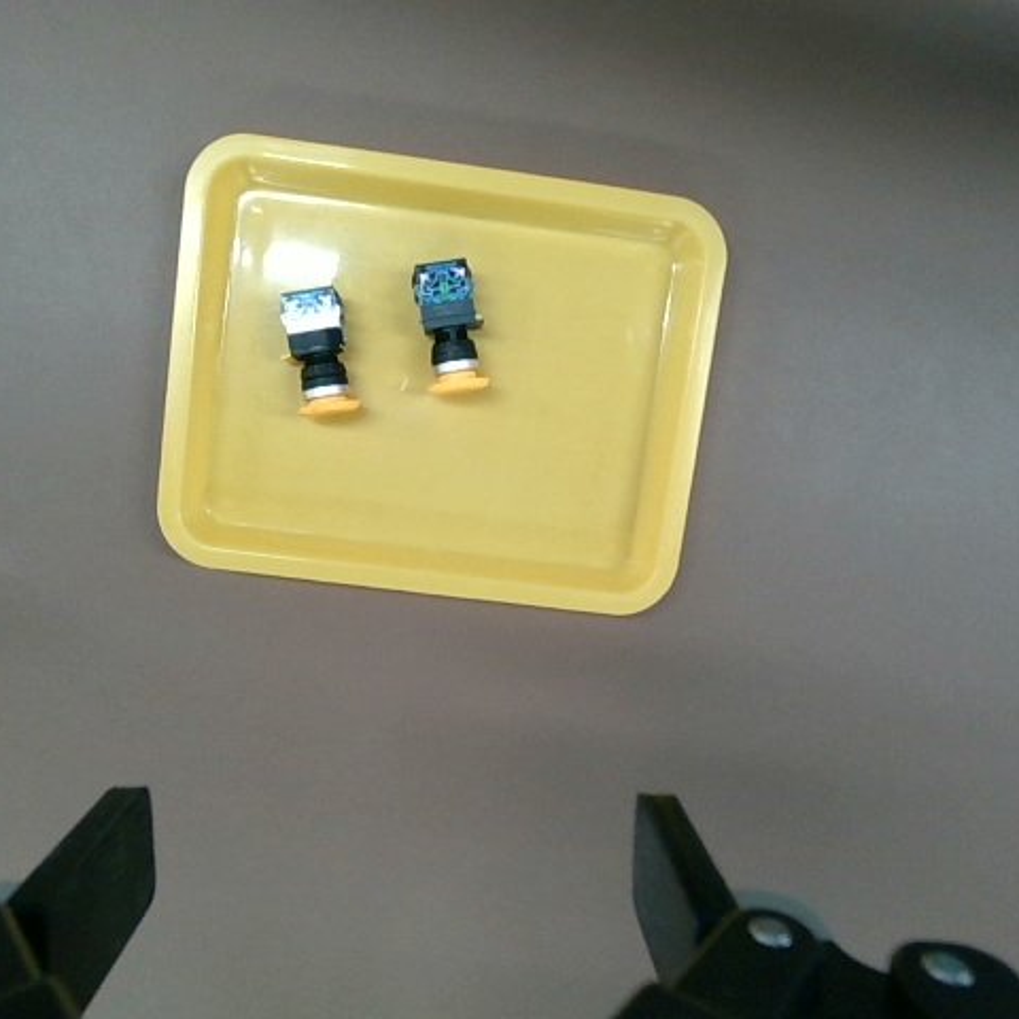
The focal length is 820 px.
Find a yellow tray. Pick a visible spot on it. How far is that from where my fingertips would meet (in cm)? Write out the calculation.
Where the fingertips would meet: pixel (401, 811), depth: about 16.4 cm
Yellow tray: pixel (578, 510), depth: about 55.1 cm
Forward = object depth - fingertip depth = 55.1 - 16.4 = 38.7 cm
Right of the fingertips: about 9.3 cm
Down from the fingertips: about -6.1 cm
Total distance = sqrt(forward^2 + right^2 + down^2) = sqrt(38.7^2 + 9.3^2 + (-6.1)^2) = 40.3 cm
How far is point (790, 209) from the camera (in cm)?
53.3
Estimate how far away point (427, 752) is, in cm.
56.6
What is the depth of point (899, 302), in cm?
54.3
